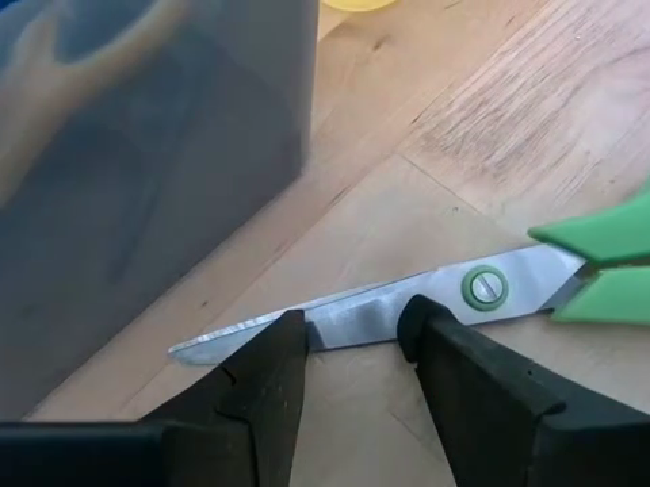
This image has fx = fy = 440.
Question: From where this photo was taken, how far away is the green-handled scissors at column 584, row 264?
Answer: approx. 4.0 in

Question: Estimate, in the real 3D scene, the distance from the green-handled scissors at column 584, row 264 to the spot at column 207, row 267.
Answer: approx. 3.6 in

Question: Pick the nearer of the spot at column 416, row 222 and the spot at column 473, row 451.
Answer: the spot at column 473, row 451

Question: how far apart the spot at column 588, row 110 and the spot at column 490, row 283
Answer: approx. 2.7 in

Question: Less than 8 in between the lens and the spot at column 490, row 283? (yes/no)
Answer: yes

Question: Is it the case that the spot at column 578, row 303 is closer to the camera than the spot at column 434, row 156? (yes/no)
Answer: yes

